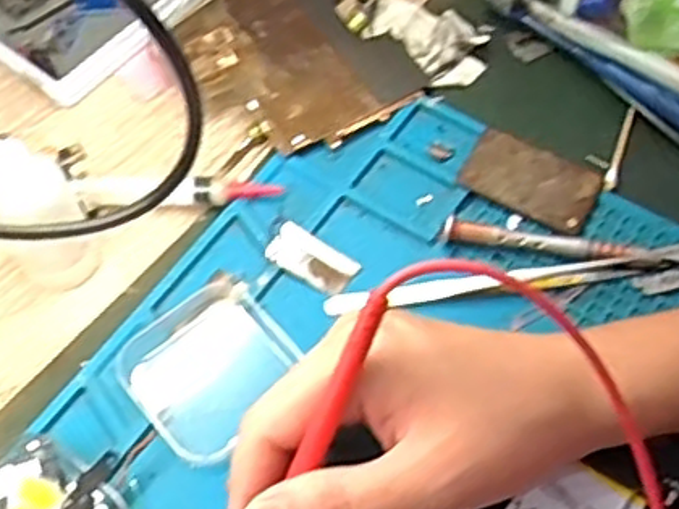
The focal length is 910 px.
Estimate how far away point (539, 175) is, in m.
0.416
